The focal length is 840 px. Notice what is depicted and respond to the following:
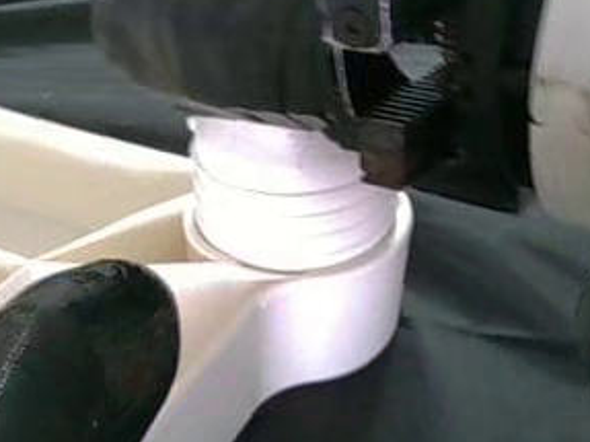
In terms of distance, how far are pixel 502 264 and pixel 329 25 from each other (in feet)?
0.428

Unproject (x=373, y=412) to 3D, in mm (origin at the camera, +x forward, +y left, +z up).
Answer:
(193, -18, -45)

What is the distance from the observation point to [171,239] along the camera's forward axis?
190 millimetres

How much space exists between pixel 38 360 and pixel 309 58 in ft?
0.247

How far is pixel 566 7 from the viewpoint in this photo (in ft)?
0.378

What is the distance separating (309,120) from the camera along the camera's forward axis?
14.1 cm

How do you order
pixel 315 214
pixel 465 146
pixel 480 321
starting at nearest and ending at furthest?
pixel 465 146 < pixel 315 214 < pixel 480 321

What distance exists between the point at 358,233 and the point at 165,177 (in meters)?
0.059

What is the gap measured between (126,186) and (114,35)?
0.059 m

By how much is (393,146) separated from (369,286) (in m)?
0.065

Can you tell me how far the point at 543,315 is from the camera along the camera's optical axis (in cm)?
22.0

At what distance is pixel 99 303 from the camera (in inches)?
3.41

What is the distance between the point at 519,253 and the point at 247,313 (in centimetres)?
9.9

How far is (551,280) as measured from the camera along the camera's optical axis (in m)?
0.232

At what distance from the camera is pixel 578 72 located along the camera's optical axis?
0.383 feet

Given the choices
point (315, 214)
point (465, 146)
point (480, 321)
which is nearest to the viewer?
point (465, 146)

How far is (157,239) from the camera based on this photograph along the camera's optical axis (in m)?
0.189

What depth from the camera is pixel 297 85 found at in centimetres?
13.8

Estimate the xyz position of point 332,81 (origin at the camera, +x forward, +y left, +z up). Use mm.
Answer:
(132, -6, 22)

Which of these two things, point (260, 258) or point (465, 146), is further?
point (260, 258)

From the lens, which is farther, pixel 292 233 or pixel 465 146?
pixel 292 233

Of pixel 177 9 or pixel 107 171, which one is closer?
pixel 177 9

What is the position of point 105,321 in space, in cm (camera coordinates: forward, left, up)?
(8.5, 1.9, -1.0)
